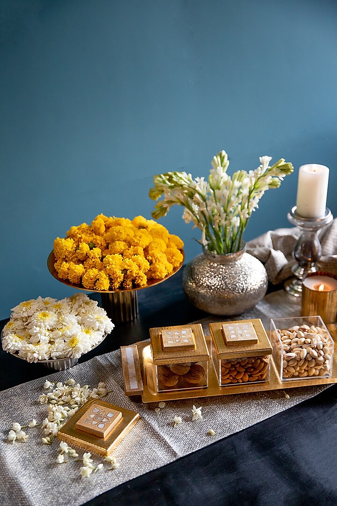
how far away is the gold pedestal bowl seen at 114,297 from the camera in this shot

138 cm

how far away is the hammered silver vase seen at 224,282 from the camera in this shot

136 cm

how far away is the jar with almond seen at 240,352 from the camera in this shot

119 cm

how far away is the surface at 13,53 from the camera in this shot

179 cm

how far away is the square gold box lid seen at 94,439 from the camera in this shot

113 cm

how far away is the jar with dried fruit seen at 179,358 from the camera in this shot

118 cm

